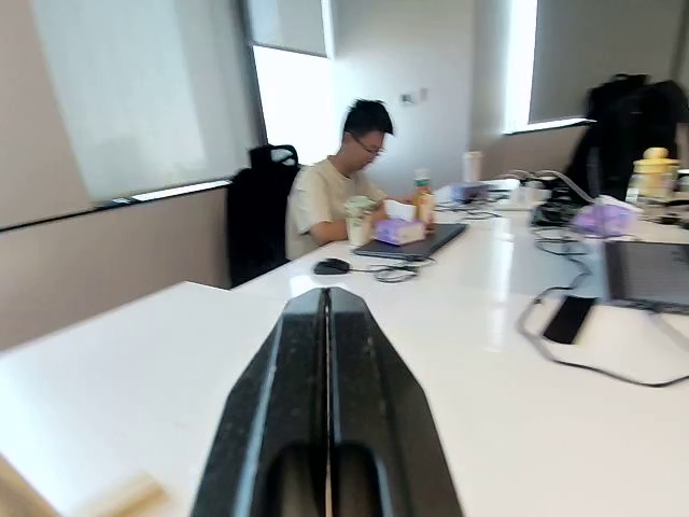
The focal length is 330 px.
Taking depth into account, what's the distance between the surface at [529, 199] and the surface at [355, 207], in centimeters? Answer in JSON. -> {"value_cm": 63.6}
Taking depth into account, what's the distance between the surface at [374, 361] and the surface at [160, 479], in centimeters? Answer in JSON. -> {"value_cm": 38.4}
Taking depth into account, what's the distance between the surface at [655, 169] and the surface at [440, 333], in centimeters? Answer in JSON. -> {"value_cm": 85.4}
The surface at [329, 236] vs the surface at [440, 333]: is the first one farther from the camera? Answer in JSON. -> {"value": true}
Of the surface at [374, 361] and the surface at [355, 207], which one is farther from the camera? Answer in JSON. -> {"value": "surface at [355, 207]"}
